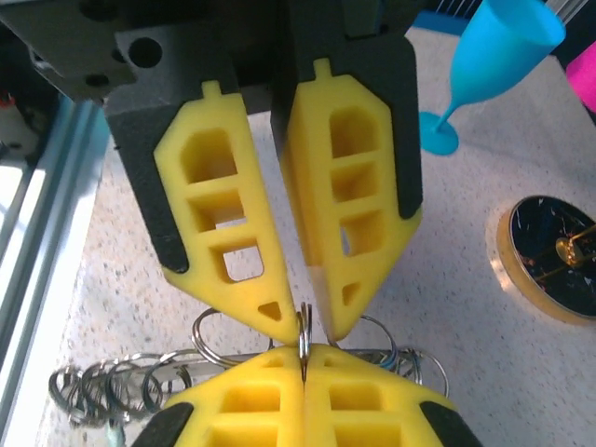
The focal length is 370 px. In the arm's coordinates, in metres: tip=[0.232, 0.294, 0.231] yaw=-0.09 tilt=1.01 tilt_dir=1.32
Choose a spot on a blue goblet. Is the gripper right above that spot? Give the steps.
Blue goblet: pixel (509, 34)
Going straight down, the gripper lands at: (232, 415)
Gap right in the picture: about 0.203 m
Gap up in the picture: about 0.292 m
Picture right, in the arm's axes = (cos(yaw), sin(yaw)) = (cos(-0.09), sin(-0.09)) = (0.996, -0.090)
Picture up, in the arm's axes = (-sin(yaw), cos(yaw)) = (0.090, 0.996)
Move = gap right * picture right + gap up * picture up = 0.203 * (0.996, -0.090) + 0.292 * (0.090, 0.996) = (0.228, 0.273) m
Goal = tip + move = (0.232, 0.294) + (0.228, 0.273) = (0.460, 0.567) m
Distance to move = sqrt(0.228^2 + 0.273^2) = 0.356 m
Lined up (within 0.02 m)? 0.356 >= 0.02, so no
